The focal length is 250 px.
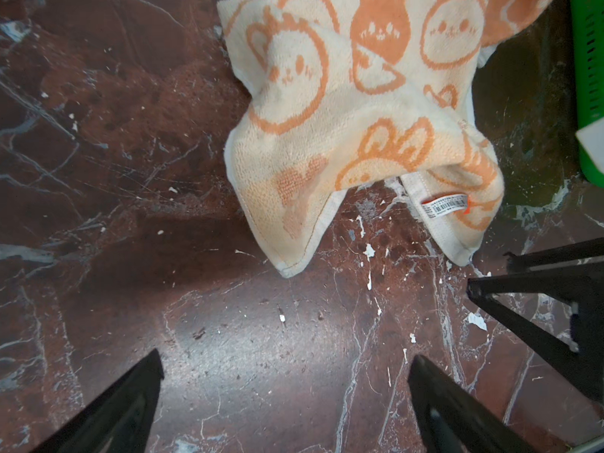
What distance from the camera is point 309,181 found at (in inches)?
5.44

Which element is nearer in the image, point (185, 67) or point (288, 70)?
point (288, 70)

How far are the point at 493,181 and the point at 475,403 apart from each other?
156 millimetres

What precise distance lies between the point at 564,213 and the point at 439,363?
21.0cm

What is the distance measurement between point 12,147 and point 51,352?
107mm

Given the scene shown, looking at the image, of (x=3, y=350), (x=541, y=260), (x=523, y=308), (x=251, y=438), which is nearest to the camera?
(x=3, y=350)

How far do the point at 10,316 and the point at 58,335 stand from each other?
0.025m

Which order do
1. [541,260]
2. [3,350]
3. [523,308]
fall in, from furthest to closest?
[523,308], [541,260], [3,350]

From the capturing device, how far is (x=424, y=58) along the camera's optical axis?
18.5cm

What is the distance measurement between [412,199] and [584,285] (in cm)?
10.6

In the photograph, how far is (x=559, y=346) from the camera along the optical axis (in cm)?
16.2

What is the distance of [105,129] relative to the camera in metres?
0.141

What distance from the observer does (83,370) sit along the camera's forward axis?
139 millimetres

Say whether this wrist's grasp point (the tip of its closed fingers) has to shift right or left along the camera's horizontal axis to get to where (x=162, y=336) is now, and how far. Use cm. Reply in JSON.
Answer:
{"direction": "left", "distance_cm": 8.0}

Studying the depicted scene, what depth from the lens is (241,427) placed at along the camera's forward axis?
0.172 m

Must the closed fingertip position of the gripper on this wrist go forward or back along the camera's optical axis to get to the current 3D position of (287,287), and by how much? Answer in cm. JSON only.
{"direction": "forward", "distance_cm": 8.8}

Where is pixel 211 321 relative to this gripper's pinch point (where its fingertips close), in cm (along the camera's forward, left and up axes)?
(7.0, 5.2, -0.8)

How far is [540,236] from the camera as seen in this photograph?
0.278 meters

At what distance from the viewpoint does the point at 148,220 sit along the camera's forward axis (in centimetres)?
15.0

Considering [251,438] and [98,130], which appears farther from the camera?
[251,438]

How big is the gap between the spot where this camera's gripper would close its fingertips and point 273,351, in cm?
9.2

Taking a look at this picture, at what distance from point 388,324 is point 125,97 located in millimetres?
239

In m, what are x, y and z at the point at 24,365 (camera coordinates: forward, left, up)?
(0.129, 0.153, -0.072)

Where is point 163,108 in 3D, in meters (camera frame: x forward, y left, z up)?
(0.152, 0.087, 0.069)

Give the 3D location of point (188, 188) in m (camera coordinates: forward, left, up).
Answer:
(0.158, 0.073, 0.023)

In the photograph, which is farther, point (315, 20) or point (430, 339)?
point (430, 339)

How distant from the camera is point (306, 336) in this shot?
0.618 ft
